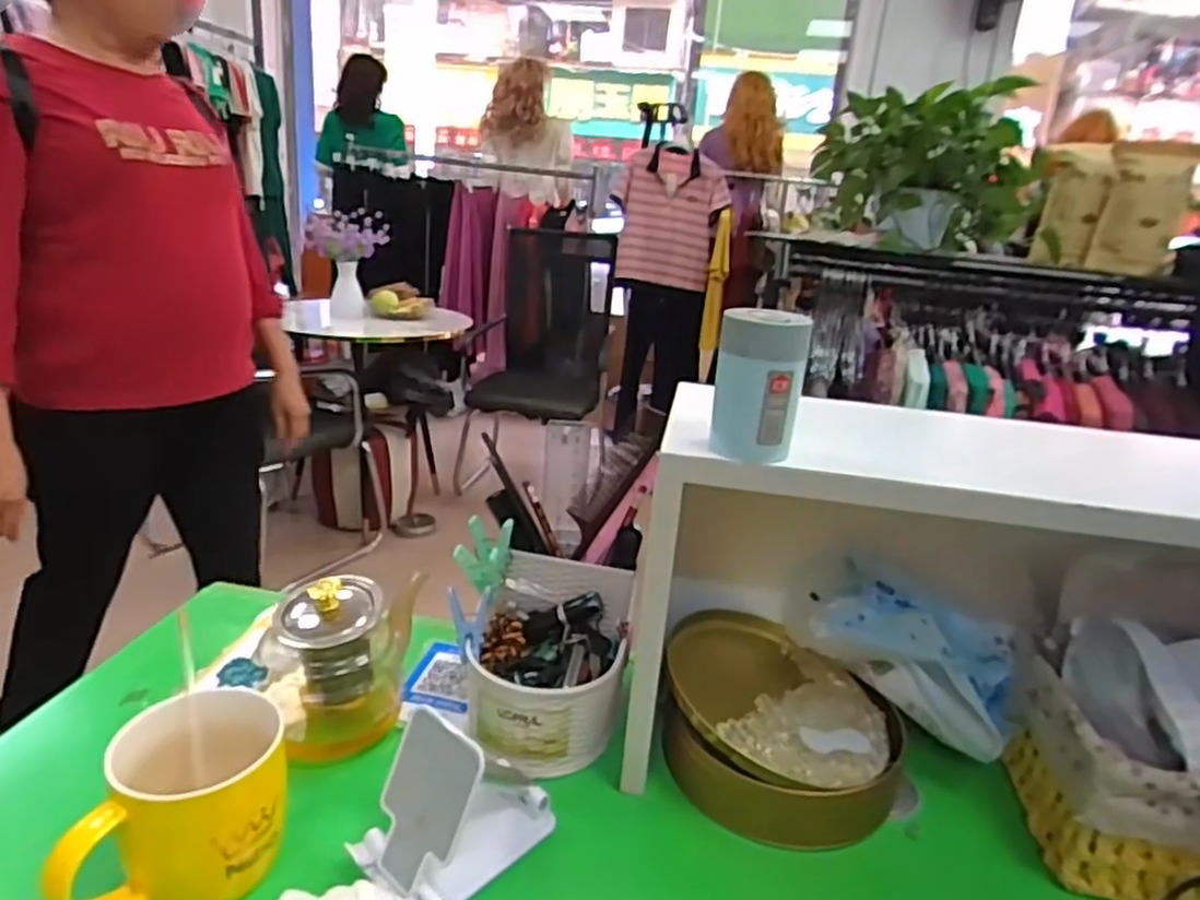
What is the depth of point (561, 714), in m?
0.512
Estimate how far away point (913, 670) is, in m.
0.515
